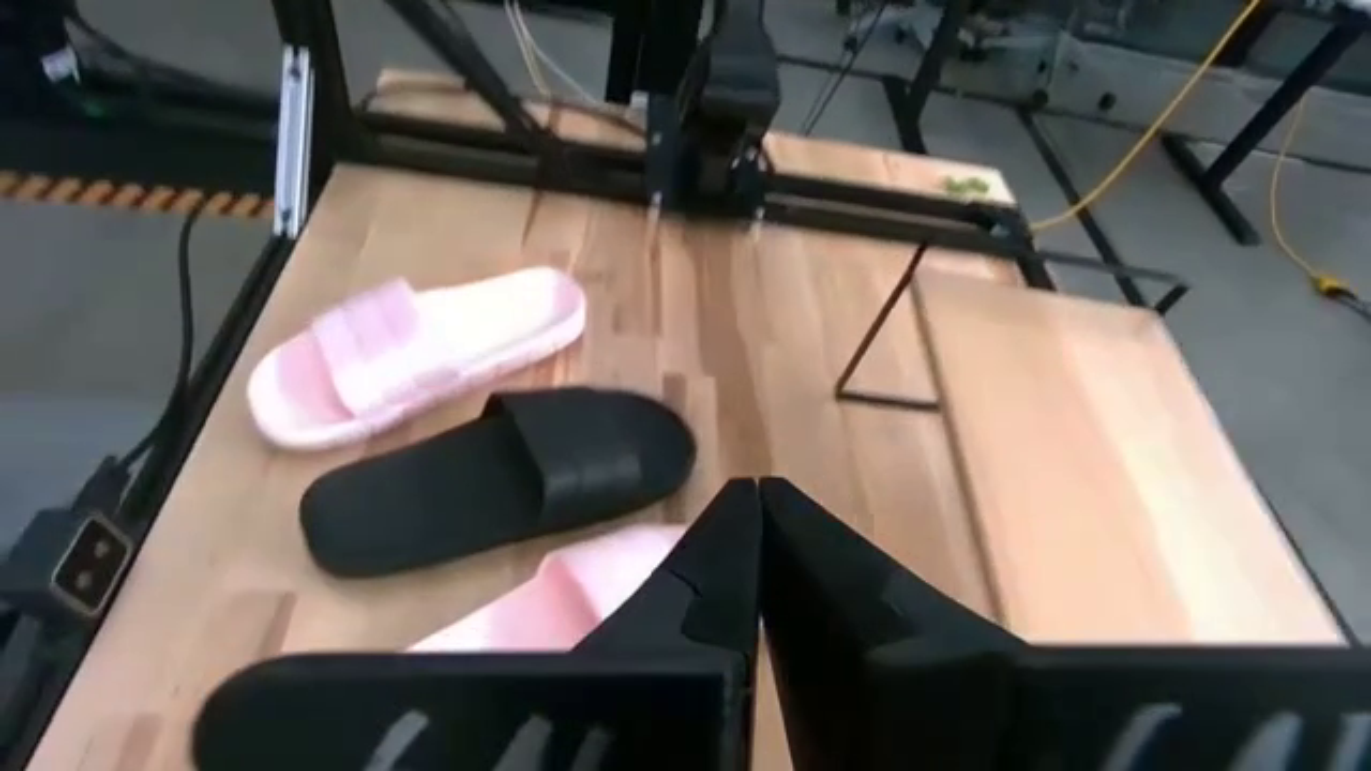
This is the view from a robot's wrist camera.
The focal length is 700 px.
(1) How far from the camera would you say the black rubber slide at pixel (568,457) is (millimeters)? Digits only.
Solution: 439
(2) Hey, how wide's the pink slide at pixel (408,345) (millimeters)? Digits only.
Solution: 91
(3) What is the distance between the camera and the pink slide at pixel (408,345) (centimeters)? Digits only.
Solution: 47.4
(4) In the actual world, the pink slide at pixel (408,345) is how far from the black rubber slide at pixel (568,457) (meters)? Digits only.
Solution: 0.143
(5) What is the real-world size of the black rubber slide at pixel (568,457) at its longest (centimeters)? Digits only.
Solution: 25.1
